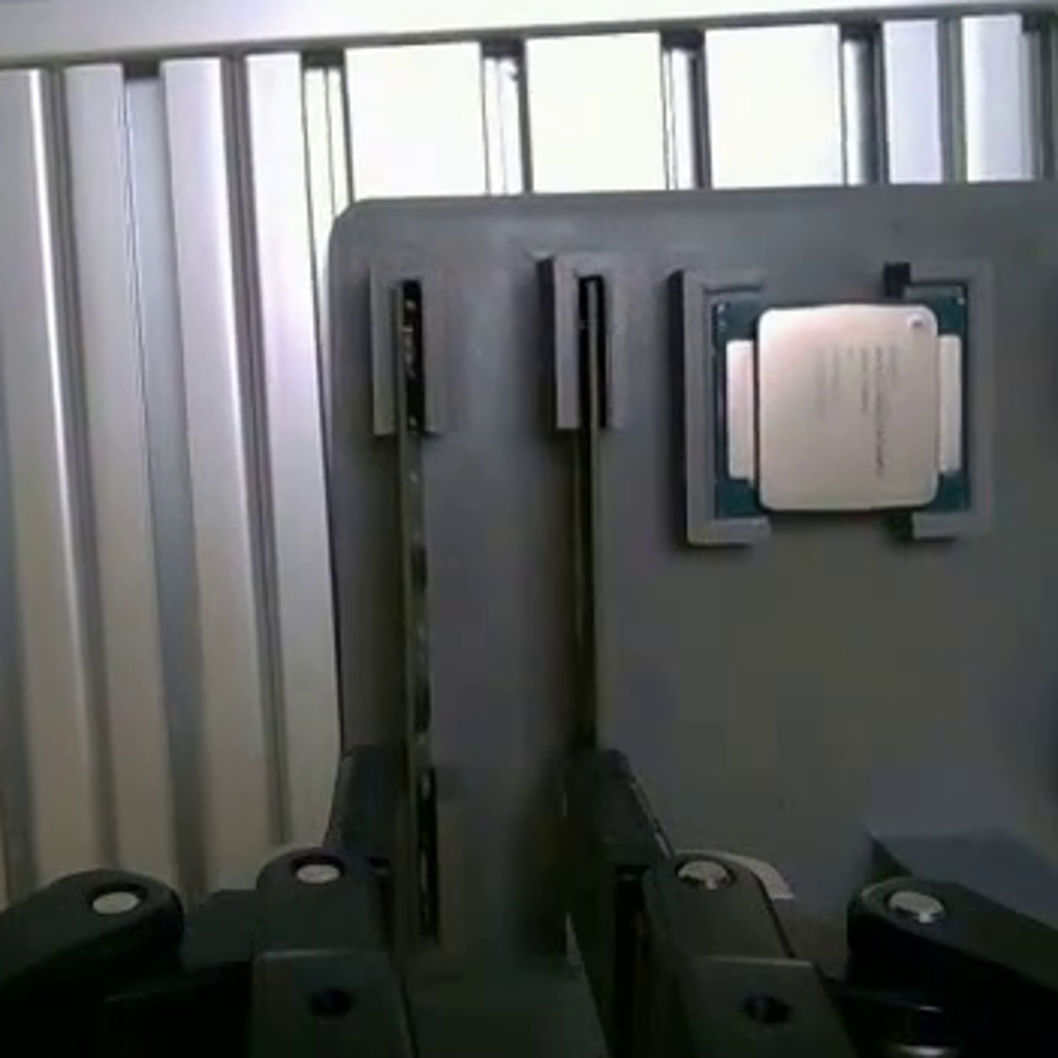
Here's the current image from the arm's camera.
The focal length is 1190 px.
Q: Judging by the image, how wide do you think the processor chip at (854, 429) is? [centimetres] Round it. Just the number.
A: 4
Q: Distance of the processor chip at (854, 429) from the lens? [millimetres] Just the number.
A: 244
